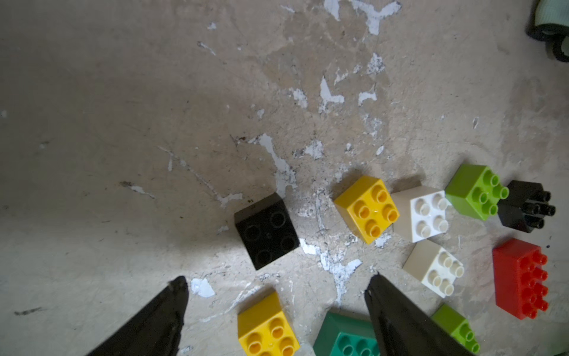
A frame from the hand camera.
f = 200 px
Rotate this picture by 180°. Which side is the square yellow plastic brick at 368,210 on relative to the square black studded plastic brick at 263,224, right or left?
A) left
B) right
A

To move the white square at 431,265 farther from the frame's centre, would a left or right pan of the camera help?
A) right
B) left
B

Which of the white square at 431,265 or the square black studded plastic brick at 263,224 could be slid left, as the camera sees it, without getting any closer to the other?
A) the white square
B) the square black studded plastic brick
B

